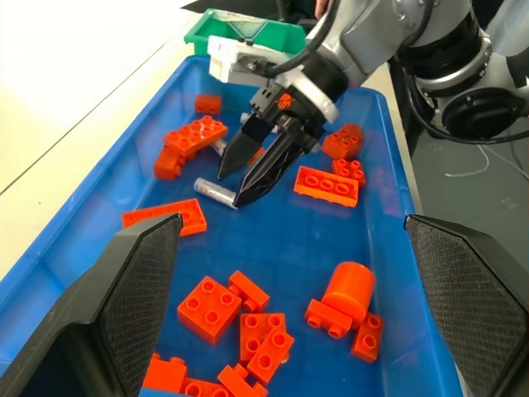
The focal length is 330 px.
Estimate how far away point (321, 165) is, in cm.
34.9
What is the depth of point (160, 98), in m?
0.305
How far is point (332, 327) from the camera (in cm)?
21.8
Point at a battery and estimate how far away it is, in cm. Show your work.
Position in the image: (214, 192)
Edge pixels: (194, 182), (232, 199)
Apparent size = √((232 - 194)² + (199 - 182)²) = 42 px
Actual size ≈ 3.9 cm
Distance from the camera = focal length · actual size / apparent size = 330 · 3.9 / 42 = 30.6 cm
